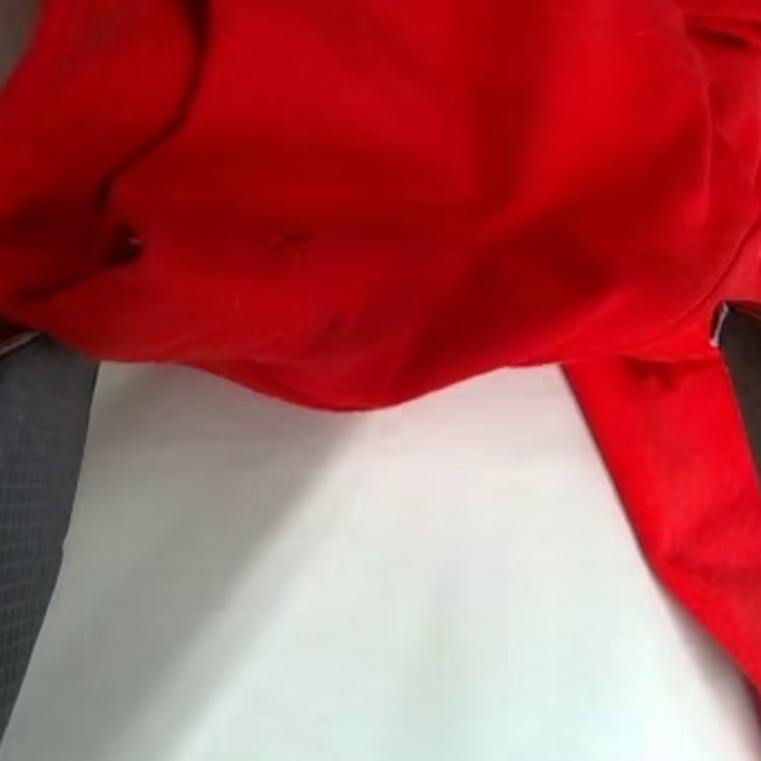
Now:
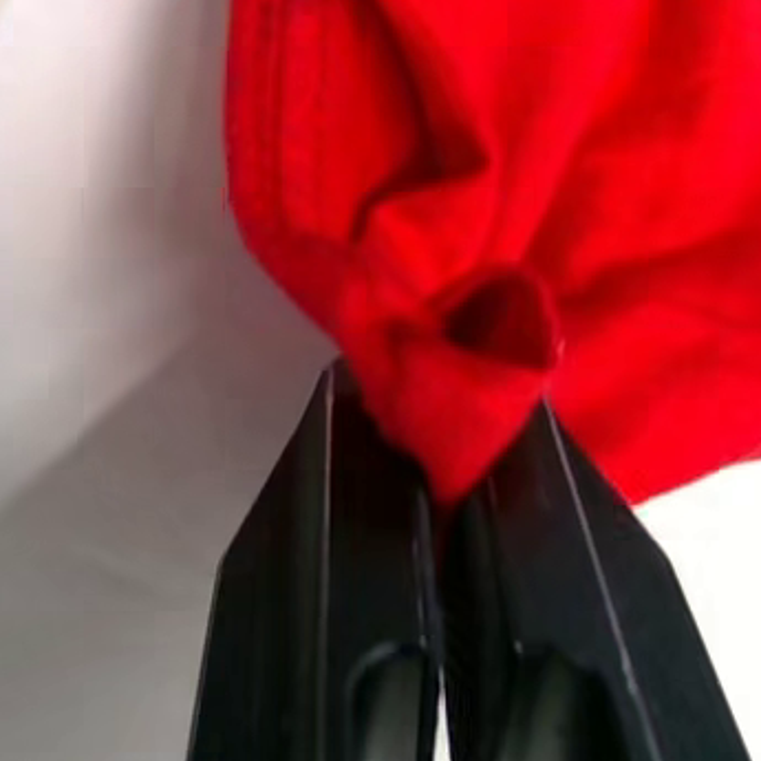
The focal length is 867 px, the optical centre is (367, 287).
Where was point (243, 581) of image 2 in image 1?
on the gripper
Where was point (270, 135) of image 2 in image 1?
moved
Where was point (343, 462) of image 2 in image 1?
on the gripper
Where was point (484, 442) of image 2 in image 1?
moved
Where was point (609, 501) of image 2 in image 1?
on the gripper
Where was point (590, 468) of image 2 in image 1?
on the gripper
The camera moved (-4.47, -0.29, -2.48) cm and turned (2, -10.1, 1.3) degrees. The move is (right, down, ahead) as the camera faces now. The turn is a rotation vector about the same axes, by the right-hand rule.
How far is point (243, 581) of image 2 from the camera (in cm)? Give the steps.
Match in image 1: it moves with the camera, so can't triangulate
Depth ≈ 6.2 cm
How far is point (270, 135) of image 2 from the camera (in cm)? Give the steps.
Match in image 1: it moved, so can't triangulate
Depth ≈ 8.8 cm
